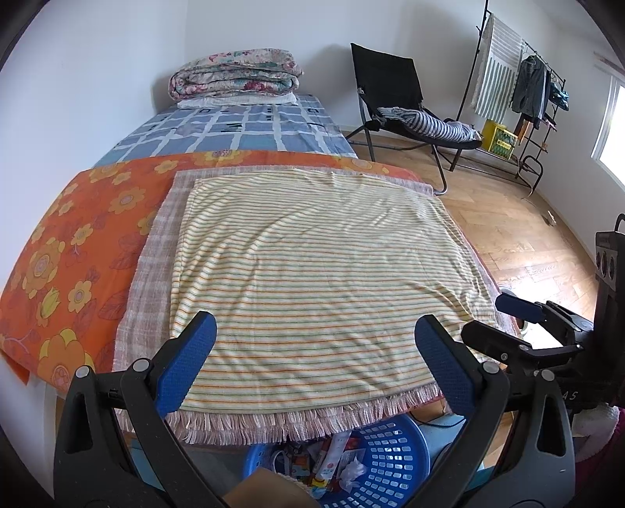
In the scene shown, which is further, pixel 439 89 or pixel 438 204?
pixel 439 89

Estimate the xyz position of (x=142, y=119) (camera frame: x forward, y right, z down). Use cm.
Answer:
(89.7, -90.1, -67.1)

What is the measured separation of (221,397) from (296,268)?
20.7cm

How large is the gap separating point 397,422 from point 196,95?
4.995 ft

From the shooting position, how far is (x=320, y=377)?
0.811 ft

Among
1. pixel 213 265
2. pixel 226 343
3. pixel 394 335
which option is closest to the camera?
pixel 226 343

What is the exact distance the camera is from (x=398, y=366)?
265mm

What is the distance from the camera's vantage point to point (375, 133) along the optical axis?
1845mm

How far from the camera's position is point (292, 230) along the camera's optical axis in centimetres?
40.1

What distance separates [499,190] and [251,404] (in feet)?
7.67

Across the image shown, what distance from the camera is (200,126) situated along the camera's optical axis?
0.82 m

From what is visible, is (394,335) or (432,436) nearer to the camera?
(394,335)

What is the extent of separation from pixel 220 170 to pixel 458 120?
2.08 m

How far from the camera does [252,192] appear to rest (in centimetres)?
45.6

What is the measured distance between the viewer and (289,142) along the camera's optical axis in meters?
0.76

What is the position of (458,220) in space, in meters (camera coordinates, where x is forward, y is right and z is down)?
(1.118, 0.773, -0.138)

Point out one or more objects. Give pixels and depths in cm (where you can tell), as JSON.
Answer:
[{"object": "bed", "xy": [313, 254], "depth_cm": 37.3}, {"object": "basket", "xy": [391, 465]}]

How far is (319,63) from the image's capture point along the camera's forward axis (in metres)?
1.42
